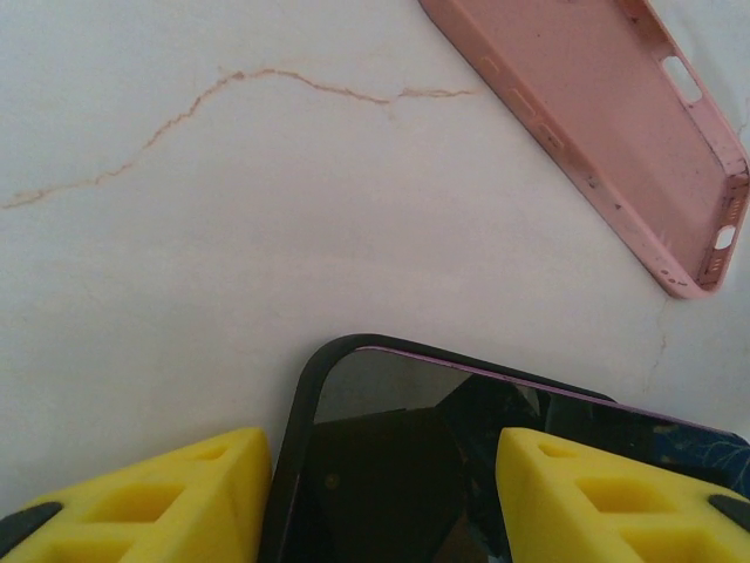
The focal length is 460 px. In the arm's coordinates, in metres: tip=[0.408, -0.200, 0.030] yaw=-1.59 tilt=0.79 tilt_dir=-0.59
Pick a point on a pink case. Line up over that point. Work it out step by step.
Pink case: pixel (609, 106)
Where the gripper would land: (367, 447)
Error right in the image ≈ 0.094 m
Error up in the image ≈ 0.107 m
Image right, in the arm's axes = (cos(yaw), sin(yaw)) = (cos(-1.59), sin(-1.59)) = (-0.019, -1.000)
Image up, in the arm's axes = (-sin(yaw), cos(yaw)) = (1.000, -0.019)
Move = error right × image right + error up × image up = 0.094 × (-0.019, -1.000) + 0.107 × (1.000, -0.019) = (0.105, -0.096) m
Target = tip + move = (0.408, -0.200) + (0.105, -0.096) = (0.513, -0.296) m
Distance to move = √(0.105² + (-0.096)²) = 0.142 m
Already lined up (within 0.02 m)? 0.142 ≥ 0.02, so no
